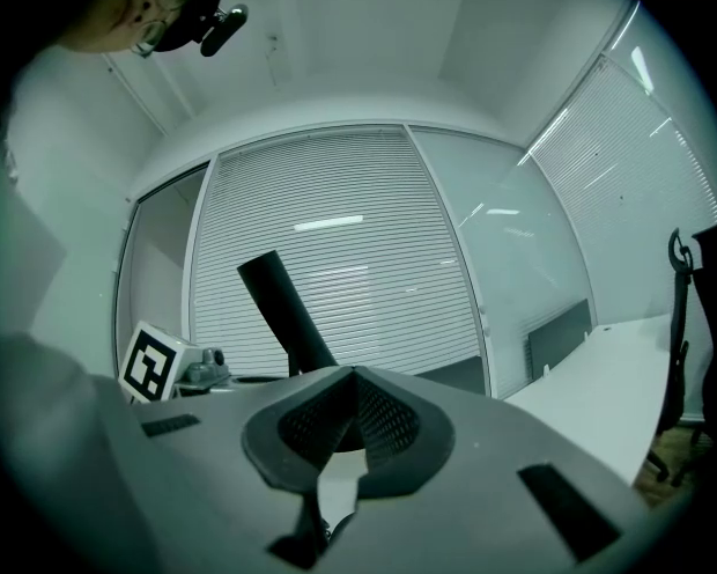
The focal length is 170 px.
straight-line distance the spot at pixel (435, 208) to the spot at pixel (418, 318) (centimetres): 50.5
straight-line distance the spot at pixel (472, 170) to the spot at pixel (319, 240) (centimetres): 95.7
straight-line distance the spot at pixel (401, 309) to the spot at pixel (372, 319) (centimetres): 11.3
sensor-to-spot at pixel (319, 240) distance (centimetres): 67.7
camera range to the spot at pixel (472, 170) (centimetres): 79.4
